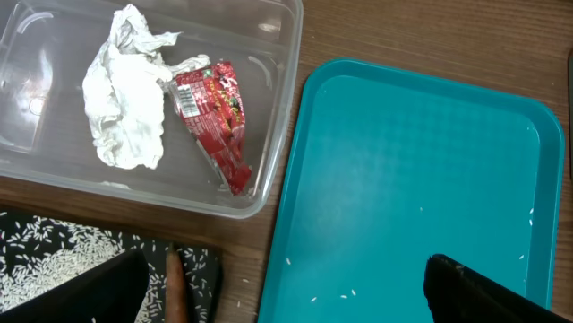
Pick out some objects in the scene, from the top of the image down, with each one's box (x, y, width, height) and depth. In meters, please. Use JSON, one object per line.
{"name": "clear plastic container", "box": [0, 0, 303, 218], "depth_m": 0.308}
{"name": "crumpled white tissue", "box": [82, 4, 128, 166], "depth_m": 0.275}
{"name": "teal plastic tray", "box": [259, 59, 305, 264], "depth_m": 0.324}
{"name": "red candy wrapper", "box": [169, 62, 83, 133], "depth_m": 0.297}

